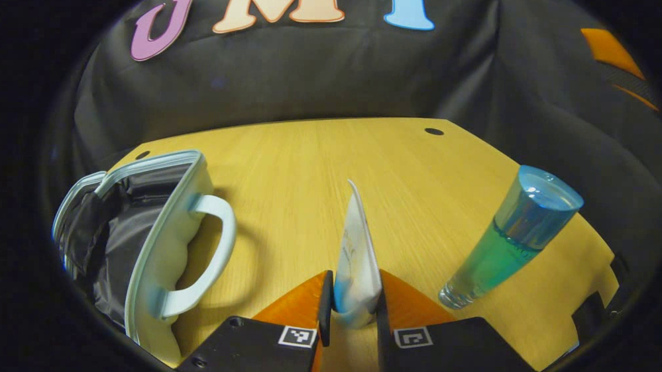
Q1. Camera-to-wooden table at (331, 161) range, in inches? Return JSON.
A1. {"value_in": 14.2}

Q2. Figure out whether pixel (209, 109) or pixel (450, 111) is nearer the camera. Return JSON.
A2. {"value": "pixel (209, 109)"}

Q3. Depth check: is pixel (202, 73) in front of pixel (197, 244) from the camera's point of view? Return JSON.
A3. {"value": false}

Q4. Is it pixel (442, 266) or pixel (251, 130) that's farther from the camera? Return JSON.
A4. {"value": "pixel (251, 130)"}

